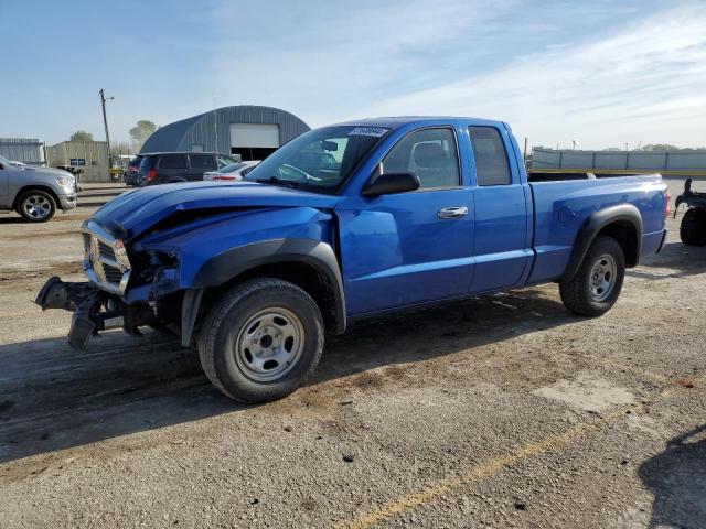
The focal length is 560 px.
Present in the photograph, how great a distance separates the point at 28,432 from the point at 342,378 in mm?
2051

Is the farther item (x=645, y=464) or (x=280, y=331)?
(x=280, y=331)

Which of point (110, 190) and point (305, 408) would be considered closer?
point (305, 408)

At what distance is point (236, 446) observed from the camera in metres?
3.18

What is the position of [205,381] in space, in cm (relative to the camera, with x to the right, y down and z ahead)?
(-108, 86, 408)

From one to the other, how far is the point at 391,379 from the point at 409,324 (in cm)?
138

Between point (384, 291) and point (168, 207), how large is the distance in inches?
64.3

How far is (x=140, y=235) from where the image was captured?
350 centimetres

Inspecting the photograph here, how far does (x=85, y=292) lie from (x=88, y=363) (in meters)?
0.78

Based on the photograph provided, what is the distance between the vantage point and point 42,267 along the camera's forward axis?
816 centimetres

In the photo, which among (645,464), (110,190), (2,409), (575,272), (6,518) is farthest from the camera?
(110,190)

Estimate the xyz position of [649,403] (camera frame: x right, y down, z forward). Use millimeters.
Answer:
(2010, 947, 3779)

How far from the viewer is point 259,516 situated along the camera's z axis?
257 cm

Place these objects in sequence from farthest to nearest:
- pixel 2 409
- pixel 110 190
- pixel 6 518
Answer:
pixel 110 190
pixel 2 409
pixel 6 518

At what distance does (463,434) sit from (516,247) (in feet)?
6.82

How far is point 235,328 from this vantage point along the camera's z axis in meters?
3.50

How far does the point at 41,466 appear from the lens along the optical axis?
2.98 metres

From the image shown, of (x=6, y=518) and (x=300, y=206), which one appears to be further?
(x=300, y=206)

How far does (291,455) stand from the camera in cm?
309

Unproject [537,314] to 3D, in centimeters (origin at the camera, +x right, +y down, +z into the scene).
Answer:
(195, 53, 589)

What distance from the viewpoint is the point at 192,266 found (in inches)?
130

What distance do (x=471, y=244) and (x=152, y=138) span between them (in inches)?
1986

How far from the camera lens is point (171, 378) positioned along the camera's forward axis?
412cm
